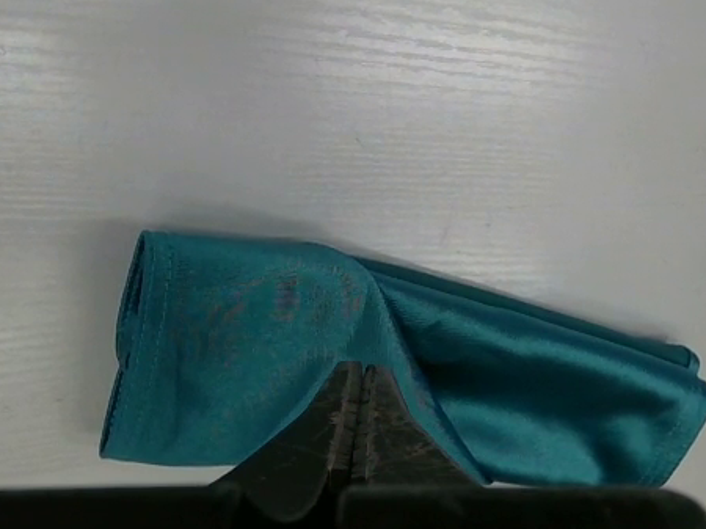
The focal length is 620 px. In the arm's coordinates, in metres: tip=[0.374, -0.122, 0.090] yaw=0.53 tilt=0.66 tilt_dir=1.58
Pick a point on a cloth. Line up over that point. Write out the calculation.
Cloth: pixel (236, 325)
Where the gripper would land: (310, 306)
Offset right in the image ≈ -0.023 m
Offset up in the image ≈ -0.004 m
Image right, in the arm's axes = (cos(yaw), sin(yaw)) = (cos(0.53), sin(0.53)) = (0.863, 0.506)
Image up, in the arm's axes = (-sin(yaw), cos(yaw)) = (-0.506, 0.863)
Move = offset right × image right + offset up × image up = -0.023 × (0.863, 0.506) + (-0.004) × (-0.506, 0.863) = (-0.018, -0.015) m
Goal = tip + move = (0.374, -0.122) + (-0.018, -0.015) = (0.356, -0.137) m
Distance to move = √((-0.018)² + (-0.015)²) = 0.023 m
Lined up before moving (within 0.02 m)? 0.023 ≥ 0.02, so no
